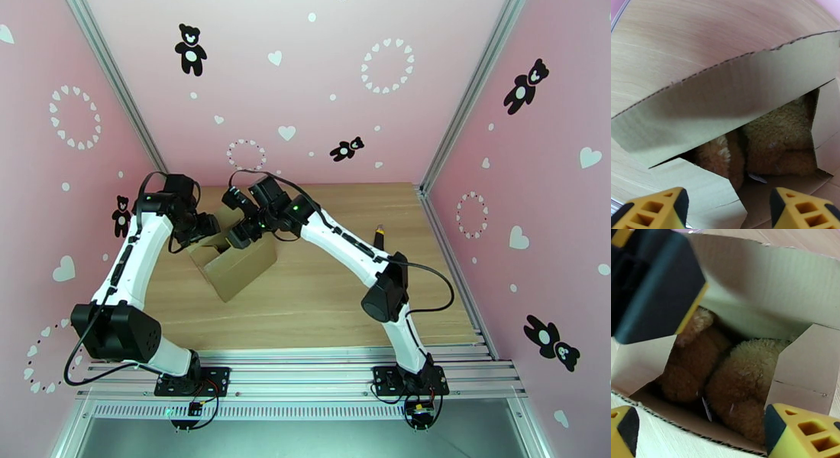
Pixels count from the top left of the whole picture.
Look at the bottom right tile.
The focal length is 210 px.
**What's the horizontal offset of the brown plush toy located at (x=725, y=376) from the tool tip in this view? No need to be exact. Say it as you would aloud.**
Three centimetres right.

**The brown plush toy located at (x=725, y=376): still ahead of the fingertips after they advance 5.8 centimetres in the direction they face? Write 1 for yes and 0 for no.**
1

